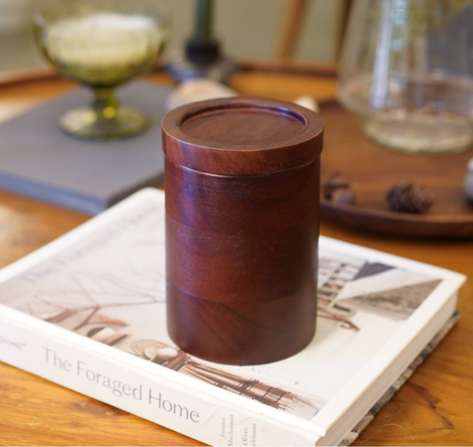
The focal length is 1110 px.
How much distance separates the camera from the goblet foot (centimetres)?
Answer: Maybe 94.4 cm.
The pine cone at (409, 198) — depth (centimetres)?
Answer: About 79.1 cm from the camera.
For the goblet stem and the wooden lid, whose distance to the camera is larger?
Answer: The goblet stem, I'd say.
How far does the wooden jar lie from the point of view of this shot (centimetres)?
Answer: About 58.2 cm from the camera.
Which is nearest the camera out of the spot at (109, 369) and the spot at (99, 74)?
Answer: I'd say the spot at (109, 369).
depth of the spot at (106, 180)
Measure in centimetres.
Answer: The camera is 83.9 cm from the spot at (106, 180).
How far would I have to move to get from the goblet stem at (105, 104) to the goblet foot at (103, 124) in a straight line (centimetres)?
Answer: Estimated: 2.3 cm.
